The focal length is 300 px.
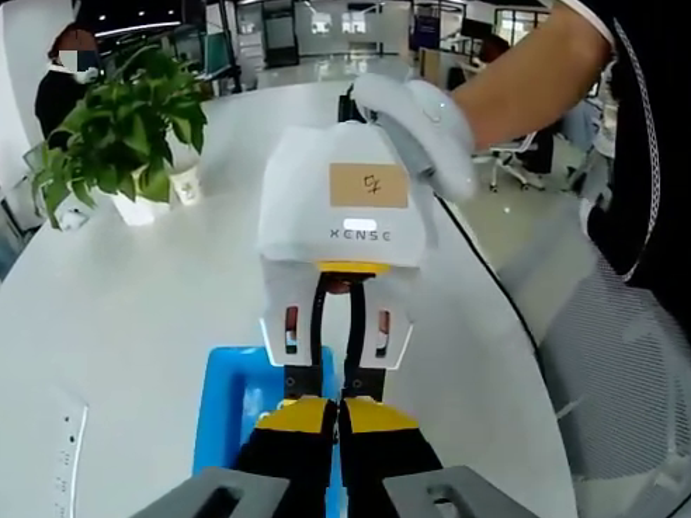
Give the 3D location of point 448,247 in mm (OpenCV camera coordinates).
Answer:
(159, -18, 439)

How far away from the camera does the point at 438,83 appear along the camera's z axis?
4074 mm

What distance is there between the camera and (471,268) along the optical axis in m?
0.407

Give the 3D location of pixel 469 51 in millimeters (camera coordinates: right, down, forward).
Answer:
(2052, -3392, 3664)

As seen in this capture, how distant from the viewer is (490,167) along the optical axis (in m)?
2.043

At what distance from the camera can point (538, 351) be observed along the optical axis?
0.317 metres

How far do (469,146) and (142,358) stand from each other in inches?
15.97

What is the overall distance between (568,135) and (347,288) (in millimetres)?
4165

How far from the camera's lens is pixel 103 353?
0.301 meters

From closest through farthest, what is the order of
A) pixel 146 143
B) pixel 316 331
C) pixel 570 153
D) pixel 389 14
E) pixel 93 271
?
pixel 316 331 → pixel 146 143 → pixel 93 271 → pixel 570 153 → pixel 389 14

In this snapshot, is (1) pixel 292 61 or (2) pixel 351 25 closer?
(2) pixel 351 25

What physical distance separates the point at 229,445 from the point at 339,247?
0.259m

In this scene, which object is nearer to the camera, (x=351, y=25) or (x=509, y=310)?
(x=509, y=310)

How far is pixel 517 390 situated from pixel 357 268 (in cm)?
29.4

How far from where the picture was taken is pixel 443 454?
0.231 meters

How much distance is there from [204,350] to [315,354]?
0.226m

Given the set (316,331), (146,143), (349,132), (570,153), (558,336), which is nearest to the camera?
(349,132)

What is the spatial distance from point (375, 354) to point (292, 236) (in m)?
0.096

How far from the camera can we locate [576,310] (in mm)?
278

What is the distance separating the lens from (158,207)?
517 millimetres

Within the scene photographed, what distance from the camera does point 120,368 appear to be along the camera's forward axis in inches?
11.31

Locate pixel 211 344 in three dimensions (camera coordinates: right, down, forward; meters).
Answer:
(-0.162, 0.104, 0.324)

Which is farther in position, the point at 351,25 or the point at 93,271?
the point at 351,25
